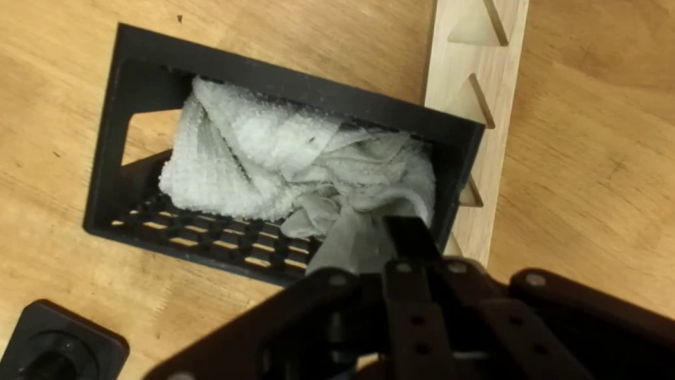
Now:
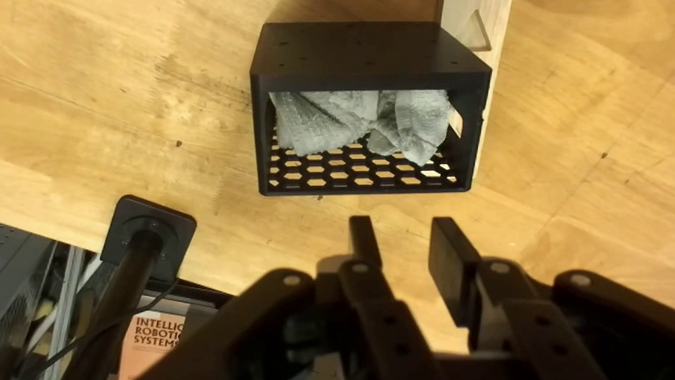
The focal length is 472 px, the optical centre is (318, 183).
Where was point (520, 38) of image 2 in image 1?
[570, 116]
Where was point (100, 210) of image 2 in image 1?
[2, 320]
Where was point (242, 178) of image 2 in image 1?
[198, 285]
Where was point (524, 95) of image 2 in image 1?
[584, 193]
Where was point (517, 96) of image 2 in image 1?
[574, 195]
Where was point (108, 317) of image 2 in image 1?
out of view
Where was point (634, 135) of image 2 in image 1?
out of view
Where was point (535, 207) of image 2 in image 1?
hidden
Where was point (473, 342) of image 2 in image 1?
on the gripper
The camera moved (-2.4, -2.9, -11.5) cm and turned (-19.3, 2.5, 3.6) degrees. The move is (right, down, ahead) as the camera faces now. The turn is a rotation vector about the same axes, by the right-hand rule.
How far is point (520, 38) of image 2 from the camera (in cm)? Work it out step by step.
Same point in image 1: (570, 116)
Lens distortion: small
With the camera's turn undone = (570, 116) rotated by (19.3, -2.5, -3.6) degrees = (562, -75)
Parallax in y = -75 - 38 = -113 px
Pixels from centre = -75 - 183 = -258 px
Depth = (focal length × move down - pixels from centre × move ahead) / parallax = (472 × (-2.9) - (-258) × (-11.5)) / (-113) = (-1368.8 - 2967) / (-113) = -4335.8 / (-113) = 38.4 cm
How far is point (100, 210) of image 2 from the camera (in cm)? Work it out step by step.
Same point in image 1: (2, 320)
Lens distortion: small
With the camera's turn undone = (2, 320) rotated by (19.3, -2.5, -3.6) degrees = (-9, 179)
Parallax in x = -9 - 100 = -109 px
Pixels from centre = -9 - 318 = -327 px
Depth = (focal length × move right - pixels from centre × move ahead) / parallax = (472 × (-2.4) - (-327) × (-11.5)) / (-109) = (-1132.8 - 3760.5) / (-109) = -4893.3 / (-109) = 44.9 cm
